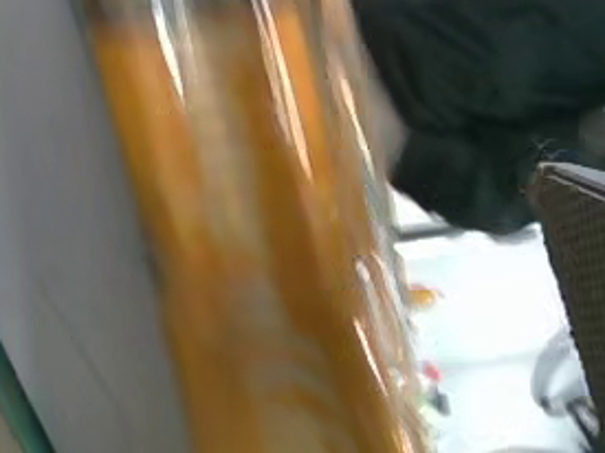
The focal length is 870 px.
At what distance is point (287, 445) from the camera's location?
0.107 metres

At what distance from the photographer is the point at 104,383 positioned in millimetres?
129

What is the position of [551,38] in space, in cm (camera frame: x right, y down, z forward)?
(25.1, -19.4, 91.5)

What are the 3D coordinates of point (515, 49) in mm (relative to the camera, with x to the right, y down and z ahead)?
(216, -183, 914)

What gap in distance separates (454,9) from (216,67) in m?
0.887

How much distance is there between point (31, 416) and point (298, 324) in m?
0.059

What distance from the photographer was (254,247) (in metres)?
0.098

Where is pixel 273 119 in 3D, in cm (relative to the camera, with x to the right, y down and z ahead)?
(-0.3, -1.1, 9.3)

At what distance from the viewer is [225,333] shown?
0.333 ft

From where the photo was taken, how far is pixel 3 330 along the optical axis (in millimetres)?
121

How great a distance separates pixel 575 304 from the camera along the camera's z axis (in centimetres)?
10.4

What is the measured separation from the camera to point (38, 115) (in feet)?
0.335

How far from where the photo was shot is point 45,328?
122 millimetres

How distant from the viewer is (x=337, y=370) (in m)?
0.104

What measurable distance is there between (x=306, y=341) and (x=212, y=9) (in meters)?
0.039

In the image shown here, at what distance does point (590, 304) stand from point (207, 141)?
45 millimetres
